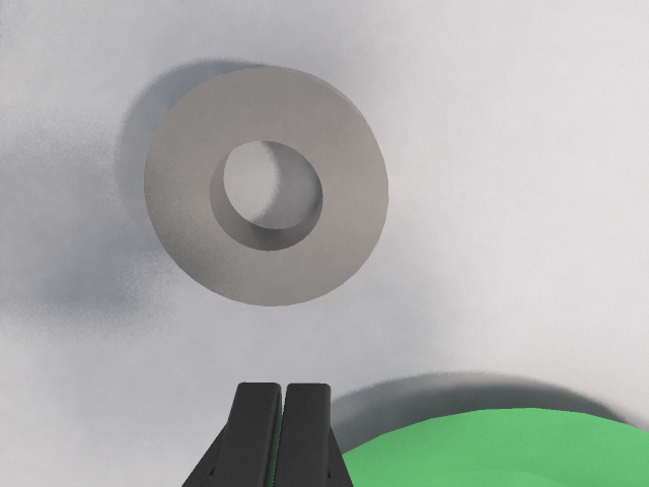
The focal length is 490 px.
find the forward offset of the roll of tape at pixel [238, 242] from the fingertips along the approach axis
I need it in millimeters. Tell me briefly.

Estimated 52 mm.

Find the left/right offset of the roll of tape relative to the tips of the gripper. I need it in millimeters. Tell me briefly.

18 mm to the left, roughly.

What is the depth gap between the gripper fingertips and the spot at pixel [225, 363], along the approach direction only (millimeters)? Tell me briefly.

Approximately 70 mm.

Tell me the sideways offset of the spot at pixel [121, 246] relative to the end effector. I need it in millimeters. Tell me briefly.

Roughly 62 mm to the left.

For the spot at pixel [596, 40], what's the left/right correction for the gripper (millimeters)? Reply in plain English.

Roughly 83 mm to the right for the spot at pixel [596, 40].

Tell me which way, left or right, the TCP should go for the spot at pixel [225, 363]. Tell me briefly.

From what I can see, left.

